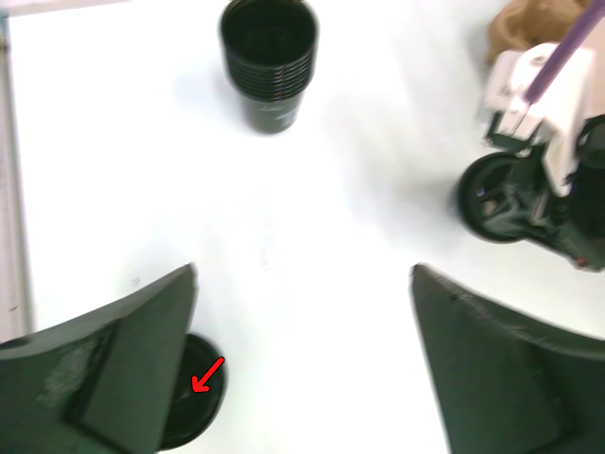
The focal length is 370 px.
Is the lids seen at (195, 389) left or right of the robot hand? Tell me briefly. To grasp the lids seen at (195, 389), the jaws have to slide left.
